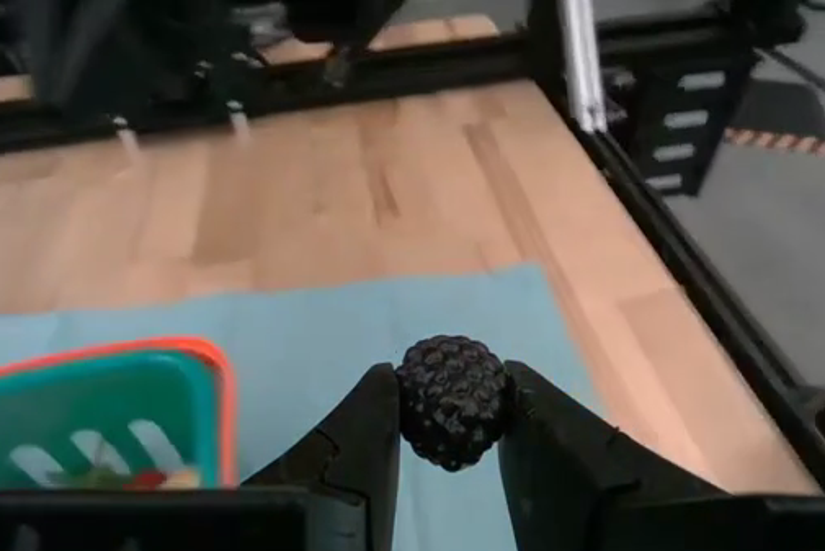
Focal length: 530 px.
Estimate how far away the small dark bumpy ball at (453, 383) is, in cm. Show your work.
Real size ≈ 2.5 cm
Opposite edges: (450, 336), (459, 469)
Size in the image = √((459 − 450)² + (469 − 336)²) = 133 px
Distance = focal length × real size / size in the image = 530 × 2.5 / 133 = 10.0 cm
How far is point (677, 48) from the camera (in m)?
0.547
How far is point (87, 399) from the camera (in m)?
0.232
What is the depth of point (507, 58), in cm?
55.4
